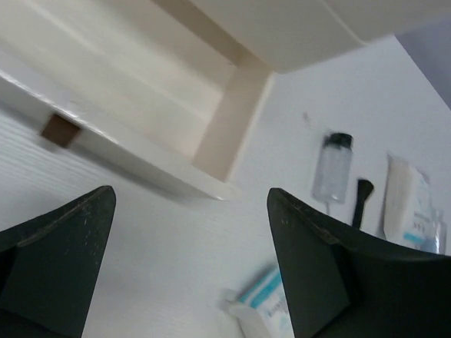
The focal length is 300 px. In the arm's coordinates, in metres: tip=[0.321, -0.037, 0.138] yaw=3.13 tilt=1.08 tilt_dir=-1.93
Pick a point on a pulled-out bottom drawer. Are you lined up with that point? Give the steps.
Pulled-out bottom drawer: pixel (151, 100)
Spot straight below the gripper: (114, 189)
Error right in the picture ≈ 0.031 m
Error up in the picture ≈ 0.082 m
Picture right, in the arm's axes = (cos(yaw), sin(yaw)) = (cos(3.13), sin(3.13)) = (-1.000, 0.012)
Picture up, in the arm's axes = (-sin(yaw), cos(yaw)) = (-0.012, -1.000)
Move = error right × picture right + error up × picture up = 0.031 × (-1.000, 0.012) + 0.082 × (-0.012, -1.000) = (-0.032, -0.082) m
New position = tip + move = (0.321, -0.037) + (-0.032, -0.082) = (0.289, -0.119) m
Distance to move = √((-0.032)² + (-0.082)²) = 0.088 m
Lined up (within 0.02 m)? 0.088 ≥ 0.02, so no
